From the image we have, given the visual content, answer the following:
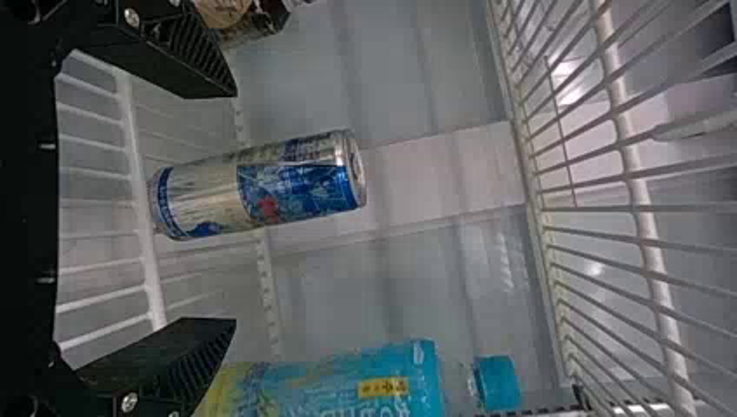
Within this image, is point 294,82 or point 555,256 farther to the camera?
point 294,82

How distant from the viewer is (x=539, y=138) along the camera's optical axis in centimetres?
33.6

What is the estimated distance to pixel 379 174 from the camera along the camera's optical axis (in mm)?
387

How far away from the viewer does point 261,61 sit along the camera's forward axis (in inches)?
16.65

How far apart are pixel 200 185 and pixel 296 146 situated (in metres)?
0.06

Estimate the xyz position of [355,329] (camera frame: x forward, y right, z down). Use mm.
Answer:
(406, -20, 132)

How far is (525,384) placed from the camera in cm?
37.5

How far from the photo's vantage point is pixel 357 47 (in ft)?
1.34

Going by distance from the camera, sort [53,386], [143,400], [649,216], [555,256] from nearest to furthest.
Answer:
[53,386]
[143,400]
[649,216]
[555,256]

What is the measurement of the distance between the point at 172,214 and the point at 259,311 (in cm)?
17.5

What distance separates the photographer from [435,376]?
0.22 meters

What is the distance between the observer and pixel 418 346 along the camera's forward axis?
233 millimetres

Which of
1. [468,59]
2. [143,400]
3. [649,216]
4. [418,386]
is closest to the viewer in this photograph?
[143,400]

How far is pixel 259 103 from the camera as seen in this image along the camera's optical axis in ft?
1.38

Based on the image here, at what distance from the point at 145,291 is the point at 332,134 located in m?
0.15

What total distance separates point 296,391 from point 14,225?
0.19 meters

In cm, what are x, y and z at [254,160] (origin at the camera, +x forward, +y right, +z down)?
(23.0, -7.3, -2.8)

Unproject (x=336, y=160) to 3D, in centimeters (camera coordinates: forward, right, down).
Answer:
(21.9, -2.2, -2.7)

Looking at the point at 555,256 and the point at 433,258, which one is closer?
the point at 555,256

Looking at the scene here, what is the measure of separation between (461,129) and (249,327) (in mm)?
288

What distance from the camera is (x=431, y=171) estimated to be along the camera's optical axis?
1.241 ft

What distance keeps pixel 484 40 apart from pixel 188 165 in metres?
0.31

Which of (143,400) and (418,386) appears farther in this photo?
(418,386)
